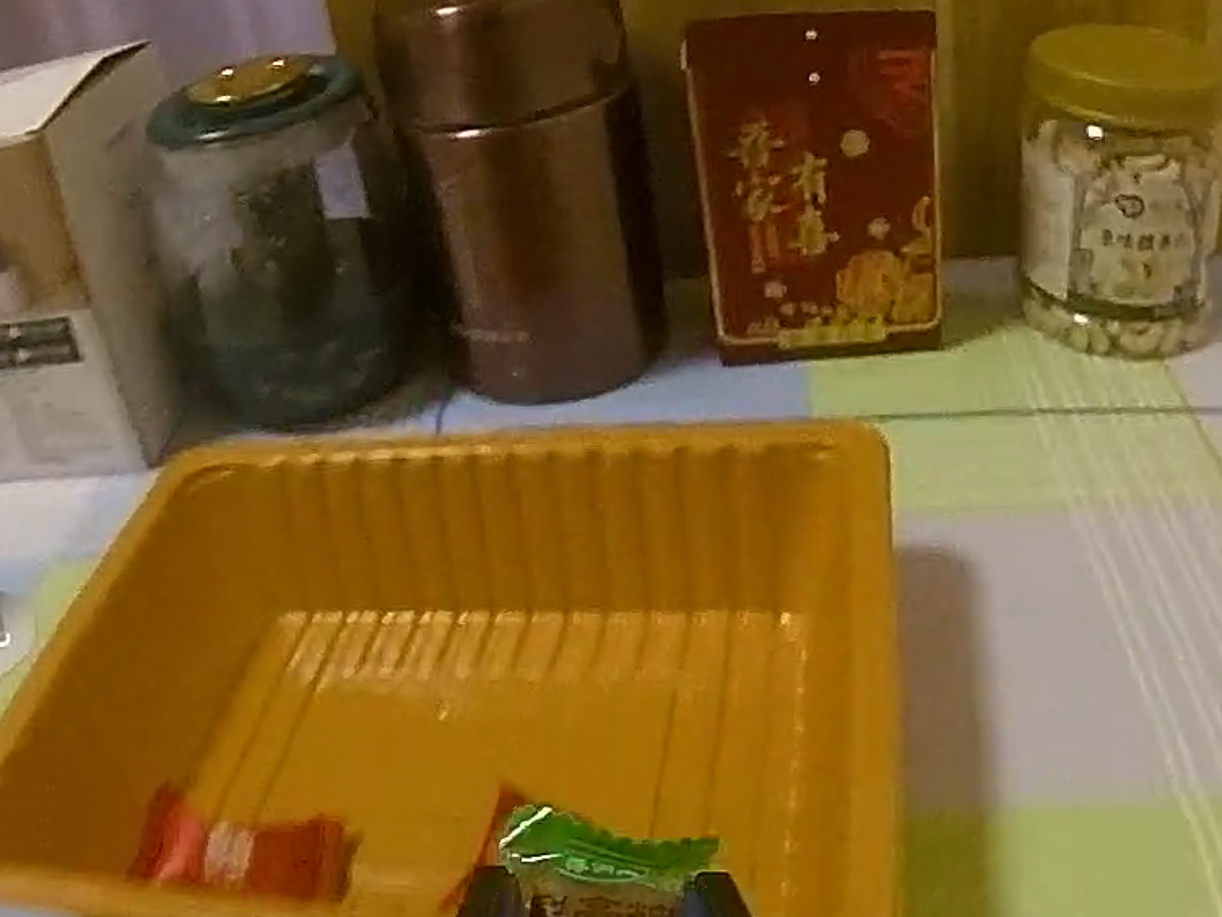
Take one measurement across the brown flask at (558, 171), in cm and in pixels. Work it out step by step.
True span ≈ 9.8 cm
Edge pixels: (427, 195), (646, 156)
Apparent span = √((646 − 427)² + (195 − 156)²) = 222 px
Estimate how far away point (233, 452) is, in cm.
45.2
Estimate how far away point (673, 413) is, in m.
0.542
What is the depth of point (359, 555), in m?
0.454
